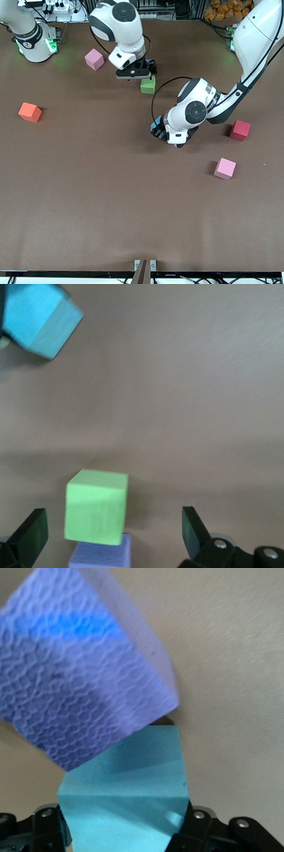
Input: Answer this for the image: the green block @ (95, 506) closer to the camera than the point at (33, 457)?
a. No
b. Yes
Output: b. Yes
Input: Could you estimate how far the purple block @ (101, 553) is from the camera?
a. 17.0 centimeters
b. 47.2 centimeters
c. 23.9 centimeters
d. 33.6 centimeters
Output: c. 23.9 centimeters
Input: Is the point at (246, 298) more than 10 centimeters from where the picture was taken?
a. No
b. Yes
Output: b. Yes
